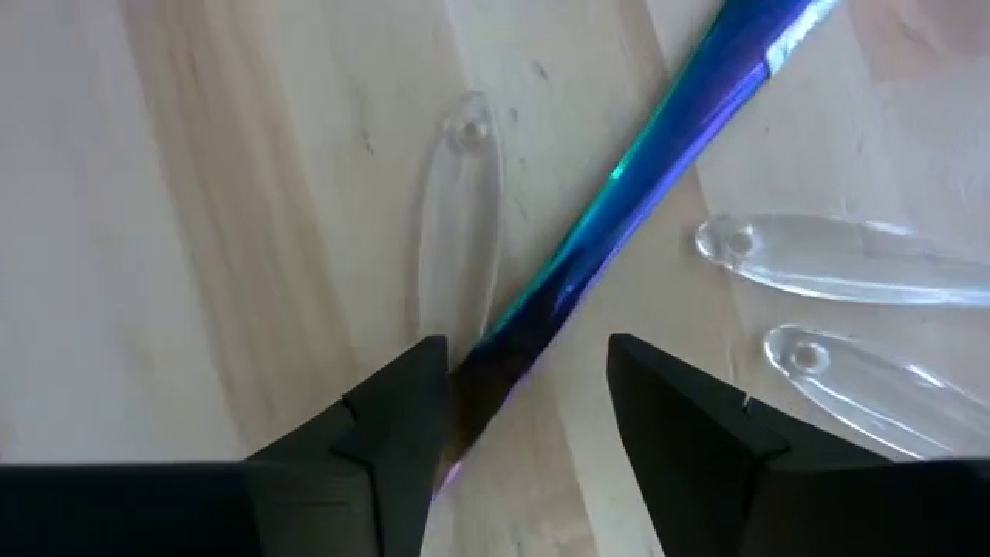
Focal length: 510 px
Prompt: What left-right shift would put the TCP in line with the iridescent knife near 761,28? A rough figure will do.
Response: right by 5 centimeters

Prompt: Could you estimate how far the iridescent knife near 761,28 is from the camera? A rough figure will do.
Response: 11 centimeters

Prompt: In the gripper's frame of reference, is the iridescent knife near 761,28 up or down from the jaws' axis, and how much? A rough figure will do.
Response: up by 7 centimeters

